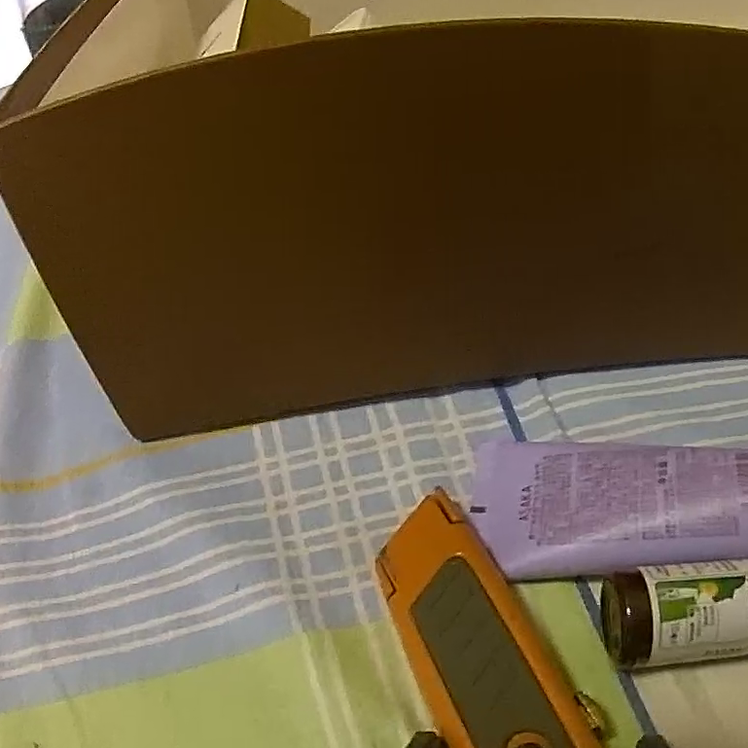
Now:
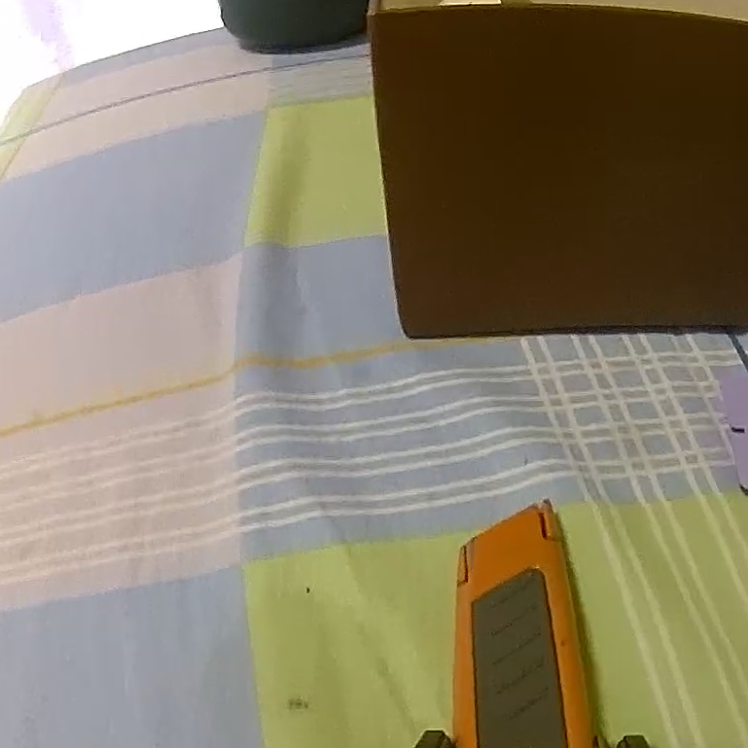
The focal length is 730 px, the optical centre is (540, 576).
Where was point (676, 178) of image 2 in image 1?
[368, 230]
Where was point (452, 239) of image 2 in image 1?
[142, 342]
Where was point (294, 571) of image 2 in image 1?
[24, 725]
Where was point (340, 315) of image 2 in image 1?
[80, 420]
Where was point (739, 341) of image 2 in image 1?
[508, 396]
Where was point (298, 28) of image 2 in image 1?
hidden
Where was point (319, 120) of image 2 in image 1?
hidden
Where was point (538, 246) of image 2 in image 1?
[235, 333]
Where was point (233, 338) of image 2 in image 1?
out of view
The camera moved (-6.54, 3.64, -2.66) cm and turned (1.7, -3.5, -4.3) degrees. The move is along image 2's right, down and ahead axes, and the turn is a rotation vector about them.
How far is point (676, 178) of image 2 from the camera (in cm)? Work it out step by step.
In image 1: (368, 230)
Lens distortion: too large to triangulate
Depth by eye ≈ 18.9 cm
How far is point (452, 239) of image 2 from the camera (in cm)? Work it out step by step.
In image 1: (142, 342)
Lens distortion: too large to triangulate
Depth by eye ≈ 20.2 cm
